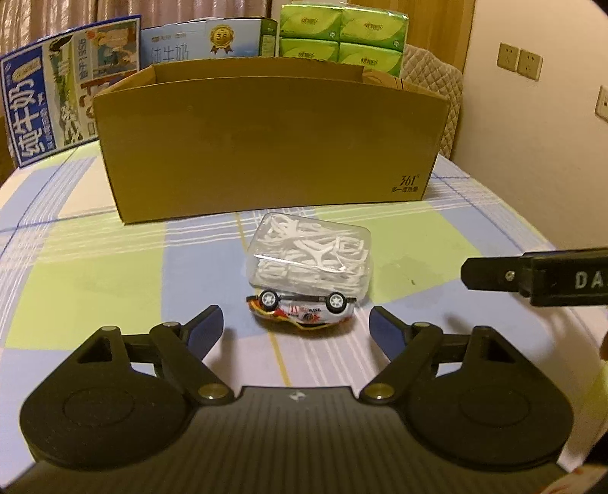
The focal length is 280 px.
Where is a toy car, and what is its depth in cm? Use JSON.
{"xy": [304, 311], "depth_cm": 15.7}
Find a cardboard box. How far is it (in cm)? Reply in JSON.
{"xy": [258, 132], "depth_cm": 21.6}
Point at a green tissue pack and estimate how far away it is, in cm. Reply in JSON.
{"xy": [364, 26], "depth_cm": 42.7}
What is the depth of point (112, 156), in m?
0.194
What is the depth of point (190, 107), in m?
0.188
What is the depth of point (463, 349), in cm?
8.2
